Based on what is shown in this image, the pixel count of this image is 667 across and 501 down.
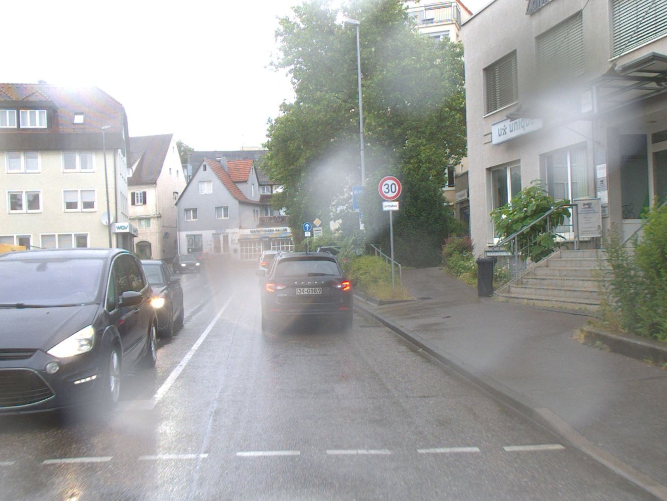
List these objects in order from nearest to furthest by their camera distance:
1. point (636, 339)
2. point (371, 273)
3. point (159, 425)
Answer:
point (159, 425), point (636, 339), point (371, 273)

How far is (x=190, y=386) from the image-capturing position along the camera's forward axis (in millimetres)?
8738

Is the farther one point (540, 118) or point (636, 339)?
point (540, 118)

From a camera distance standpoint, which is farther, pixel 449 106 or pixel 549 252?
pixel 449 106

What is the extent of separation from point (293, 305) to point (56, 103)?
4939cm

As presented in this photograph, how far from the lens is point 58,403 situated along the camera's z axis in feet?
21.9

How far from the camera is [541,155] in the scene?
2066 centimetres

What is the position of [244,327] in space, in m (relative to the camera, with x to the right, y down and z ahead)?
(-1.85, 1.52, 15.34)

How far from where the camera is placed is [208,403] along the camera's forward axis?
786 cm

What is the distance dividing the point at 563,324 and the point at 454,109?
20827 mm

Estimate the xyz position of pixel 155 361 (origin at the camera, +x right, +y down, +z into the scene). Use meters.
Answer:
(-2.44, 1.45, 10.17)

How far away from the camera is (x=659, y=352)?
836 cm

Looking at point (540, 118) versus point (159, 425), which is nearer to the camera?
point (159, 425)

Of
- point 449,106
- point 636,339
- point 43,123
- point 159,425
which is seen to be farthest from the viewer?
point 43,123

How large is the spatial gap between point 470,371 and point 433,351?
2.07m

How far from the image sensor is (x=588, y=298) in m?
13.8

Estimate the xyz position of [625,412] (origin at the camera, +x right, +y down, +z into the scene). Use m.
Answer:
(2.59, 1.37, 6.53)

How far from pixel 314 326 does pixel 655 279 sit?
19.9ft

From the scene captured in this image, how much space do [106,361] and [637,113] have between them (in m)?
13.6

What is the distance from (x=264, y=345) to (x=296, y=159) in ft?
71.3

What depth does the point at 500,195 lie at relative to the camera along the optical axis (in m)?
27.6

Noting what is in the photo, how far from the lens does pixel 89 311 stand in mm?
7368

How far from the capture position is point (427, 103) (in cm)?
3714
